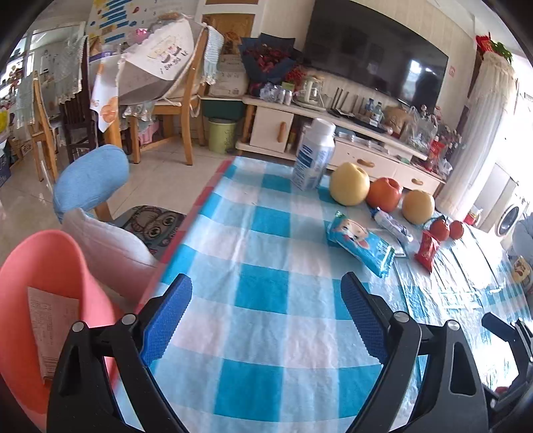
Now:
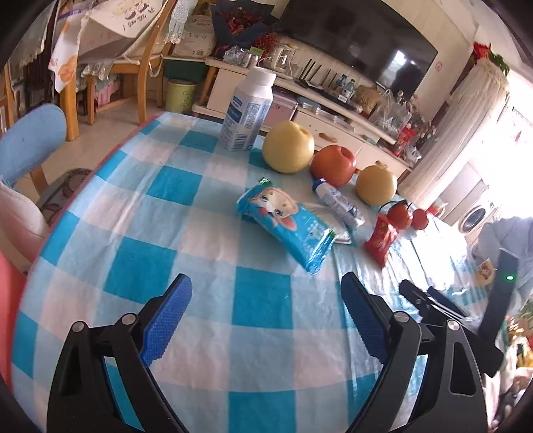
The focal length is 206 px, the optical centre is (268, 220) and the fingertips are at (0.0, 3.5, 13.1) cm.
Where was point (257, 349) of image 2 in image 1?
[353, 335]
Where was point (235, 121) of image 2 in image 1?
[306, 166]
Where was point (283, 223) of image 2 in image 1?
[360, 244]
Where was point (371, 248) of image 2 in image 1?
[420, 258]
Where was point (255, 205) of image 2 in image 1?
[340, 233]
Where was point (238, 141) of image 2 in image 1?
[309, 181]
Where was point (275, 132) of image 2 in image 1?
[339, 173]
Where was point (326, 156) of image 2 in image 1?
[378, 188]
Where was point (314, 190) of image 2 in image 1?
[373, 217]
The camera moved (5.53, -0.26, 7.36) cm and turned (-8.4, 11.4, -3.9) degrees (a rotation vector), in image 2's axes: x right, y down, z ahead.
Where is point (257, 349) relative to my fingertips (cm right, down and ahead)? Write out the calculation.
Same point in image 1: (353, 335)
Lens distortion: too large to triangulate
Depth by eye ≈ 14.1 cm
Right of the camera ≈ -0.9 cm
Down from the camera ≈ 10.3 cm
Offset = (right, down, depth) - fingertips = (-0.9, 10.3, 14.1) - (0.0, 3.5, 13.1) = (-0.9, 6.8, 1.0) cm
If I closed now, would that point be between the fingertips? no
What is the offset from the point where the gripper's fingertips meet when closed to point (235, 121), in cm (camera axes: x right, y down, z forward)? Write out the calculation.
Same point in image 1: (306, 166)
Lens distortion: too large to triangulate
Depth by eye ≈ 27.2 cm
Right of the camera ≈ -4.8 cm
Down from the camera ≈ -14.4 cm
Offset = (right, down, depth) - fingertips = (-4.8, -14.4, 27.2) - (0.0, 3.5, 13.1) = (-4.8, -17.9, 14.1) cm
If I closed now, would that point be between the fingertips? no
